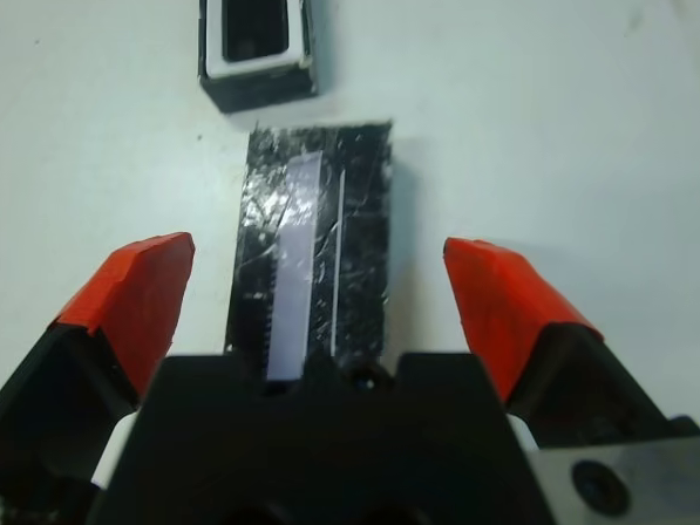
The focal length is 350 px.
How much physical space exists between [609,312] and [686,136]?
83 millimetres

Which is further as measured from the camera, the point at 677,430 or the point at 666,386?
the point at 666,386

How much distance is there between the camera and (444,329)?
14.7 cm

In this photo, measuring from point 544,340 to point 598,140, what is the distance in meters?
0.12

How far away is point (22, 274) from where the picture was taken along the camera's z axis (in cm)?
16.0

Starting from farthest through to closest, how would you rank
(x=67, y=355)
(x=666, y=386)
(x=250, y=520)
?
(x=666, y=386), (x=67, y=355), (x=250, y=520)

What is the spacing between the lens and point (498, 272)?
9.3 cm

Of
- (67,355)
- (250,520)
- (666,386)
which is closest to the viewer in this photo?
(250,520)

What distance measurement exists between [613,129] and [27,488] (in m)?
0.21

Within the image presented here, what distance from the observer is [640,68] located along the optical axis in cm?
16.3

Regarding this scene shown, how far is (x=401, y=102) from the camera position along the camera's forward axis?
0.560 feet

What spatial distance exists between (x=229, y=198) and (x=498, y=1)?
160 mm

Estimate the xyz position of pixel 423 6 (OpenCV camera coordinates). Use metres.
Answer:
(0.036, -0.126, 0.182)

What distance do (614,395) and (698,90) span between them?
0.556ft

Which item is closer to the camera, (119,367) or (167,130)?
(119,367)

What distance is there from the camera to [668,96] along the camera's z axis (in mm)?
159

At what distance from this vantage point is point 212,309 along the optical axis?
15.5cm

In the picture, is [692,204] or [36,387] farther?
[692,204]

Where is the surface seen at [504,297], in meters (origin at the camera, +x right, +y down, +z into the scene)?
(0.038, 0.009, 0.090)

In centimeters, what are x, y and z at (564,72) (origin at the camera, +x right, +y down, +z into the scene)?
(9.4, -8.4, 16.5)

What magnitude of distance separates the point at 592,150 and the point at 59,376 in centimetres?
19.4

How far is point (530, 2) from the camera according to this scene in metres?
0.18

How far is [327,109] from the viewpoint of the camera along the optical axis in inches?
6.92
